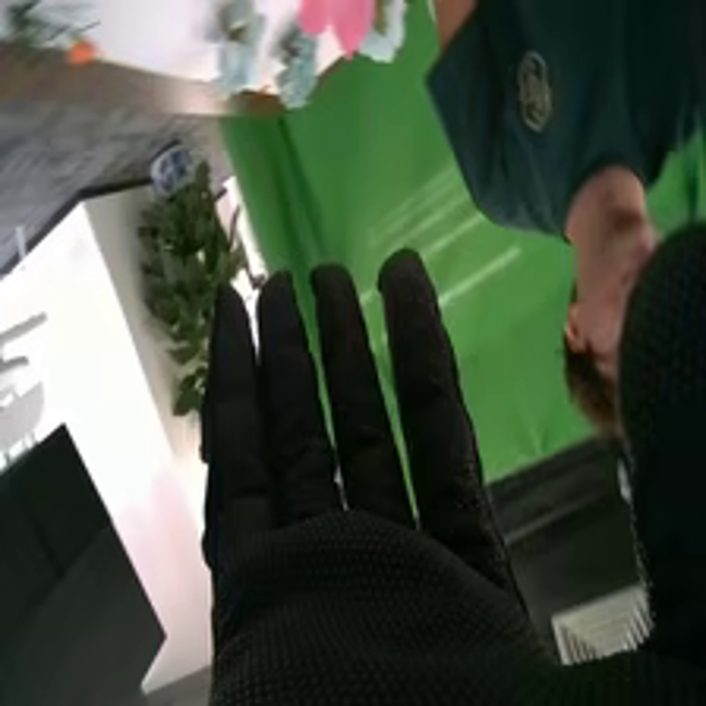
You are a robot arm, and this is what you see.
Query: Which one is deeper in the image, pixel <159, 294> or pixel <534, 297>? Tell me briefly.
Result: In this photo, of pixel <534, 297> and pixel <159, 294>, the more distant one is pixel <159, 294>.
Query: I'd like the distance from the camera to pixel <379, 219>. In centimeters, please. Tell me briefly.
Result: The range from the camera to pixel <379, 219> is 146cm.
Query: If I drew a straight line from pixel <543, 439> to pixel <534, 297>, how long would it be? In centimeters, please. Tell me briefly.
Result: A string stretched from pixel <543, 439> to pixel <534, 297> would measure 37cm.
Query: Relative to the camera, is pixel <58, 486> nearer than pixel <543, 439>? Reply YES or NO.
Result: YES
Query: Could you tell me how far apart pixel <159, 294> and pixel <146, 206> really are? In centimeters, please. Tell me briefly.
Result: The vector from pixel <159, 294> to pixel <146, 206> has a length of 53cm.
Query: Which is nearer in depth, pixel <272, 193> or pixel <146, 206>? Tell me briefly.
Result: Of the two, pixel <272, 193> and pixel <146, 206>, the one nearest the camera is pixel <272, 193>.
Query: Calculate the distance from pixel <272, 193> to pixel <58, 486>. In centimeters, please. Tell me briefly.
Result: The vector from pixel <272, 193> to pixel <58, 486> has a length of 98cm.
